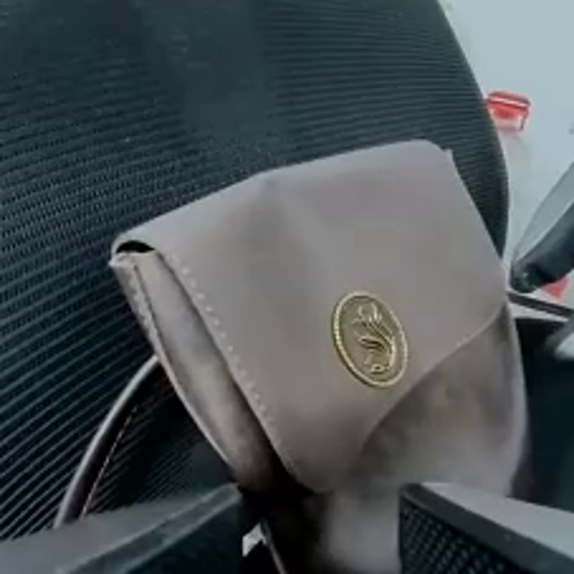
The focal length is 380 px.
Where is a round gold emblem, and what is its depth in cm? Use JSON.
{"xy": [372, 345], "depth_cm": 11.9}
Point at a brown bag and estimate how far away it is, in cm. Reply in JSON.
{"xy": [322, 309], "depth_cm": 11.2}
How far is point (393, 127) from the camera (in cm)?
20.7
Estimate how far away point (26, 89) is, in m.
0.096
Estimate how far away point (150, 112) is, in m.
0.125
